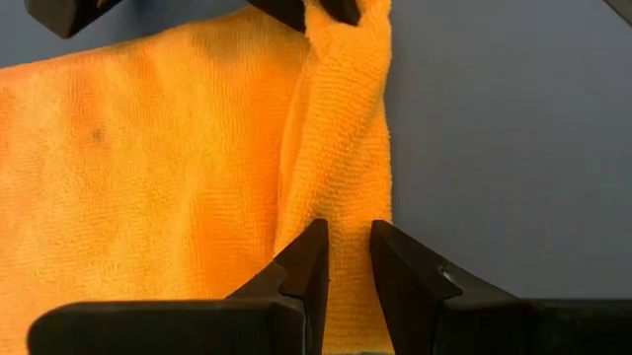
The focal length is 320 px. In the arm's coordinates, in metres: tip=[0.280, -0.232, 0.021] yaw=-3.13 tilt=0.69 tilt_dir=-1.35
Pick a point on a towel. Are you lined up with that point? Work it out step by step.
Towel: pixel (341, 177)
Where the gripper would land if lowered straight down: (349, 237)
Error right in the image ≈ -0.003 m
Error up in the image ≈ 0.021 m
Image right, in the arm's axes = (cos(yaw), sin(yaw)) = (cos(-3.13), sin(-3.13)) = (-1.000, -0.012)
Image up, in the arm's axes = (-sin(yaw), cos(yaw)) = (0.012, -1.000)
Move = error right × image right + error up × image up = -0.003 × (-1.000, -0.012) + 0.021 × (0.012, -1.000) = (0.003, -0.021) m
Target = tip + move = (0.280, -0.232) + (0.003, -0.021) = (0.283, -0.253) m
Distance to move = √(0.003² + (-0.021)²) = 0.021 m
Lined up (within 0.02 m)? 0.021 ≥ 0.02, so no
